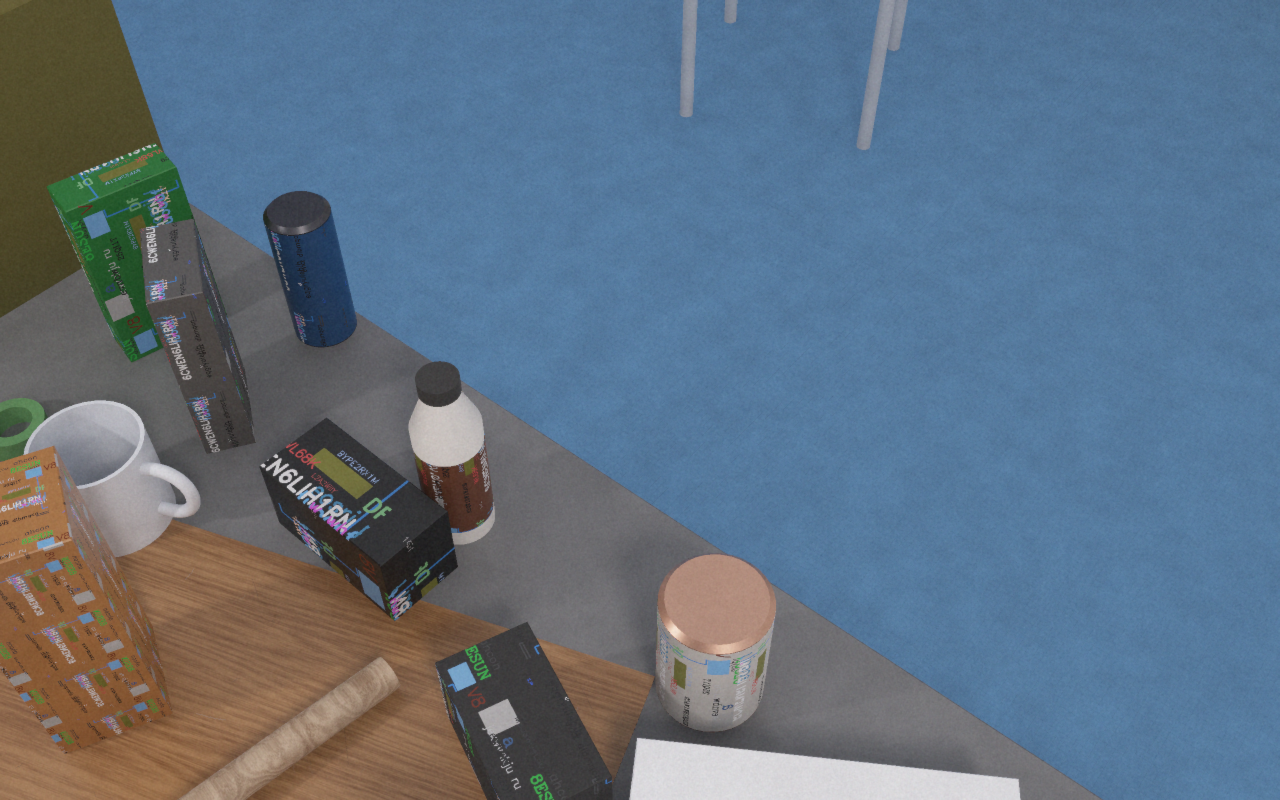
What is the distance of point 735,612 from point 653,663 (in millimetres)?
124

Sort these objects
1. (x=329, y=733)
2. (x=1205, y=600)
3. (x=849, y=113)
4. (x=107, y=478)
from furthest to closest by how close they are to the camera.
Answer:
(x=849, y=113) → (x=1205, y=600) → (x=107, y=478) → (x=329, y=733)

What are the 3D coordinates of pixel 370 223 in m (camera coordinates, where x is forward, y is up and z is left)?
(2.420, 0.341, 0.521)

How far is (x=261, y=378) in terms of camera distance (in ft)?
3.442

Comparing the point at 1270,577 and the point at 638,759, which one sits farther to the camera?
the point at 1270,577

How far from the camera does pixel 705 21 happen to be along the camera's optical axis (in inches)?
114.07

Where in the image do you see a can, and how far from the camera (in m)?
[713, 641], 0.758 m

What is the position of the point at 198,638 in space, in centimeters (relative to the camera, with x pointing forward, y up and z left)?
(88.3, -16.8, 31.1)

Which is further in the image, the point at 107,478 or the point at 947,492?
the point at 947,492

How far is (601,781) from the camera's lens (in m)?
0.739

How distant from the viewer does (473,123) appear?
2.634m

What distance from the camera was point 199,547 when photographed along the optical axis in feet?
3.064

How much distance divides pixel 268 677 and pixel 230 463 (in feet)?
0.659

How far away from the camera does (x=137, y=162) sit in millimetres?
976

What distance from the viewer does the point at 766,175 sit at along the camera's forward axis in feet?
8.274

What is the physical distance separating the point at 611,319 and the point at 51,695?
1.539 meters

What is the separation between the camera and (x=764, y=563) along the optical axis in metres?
1.900

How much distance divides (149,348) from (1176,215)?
2.039 m
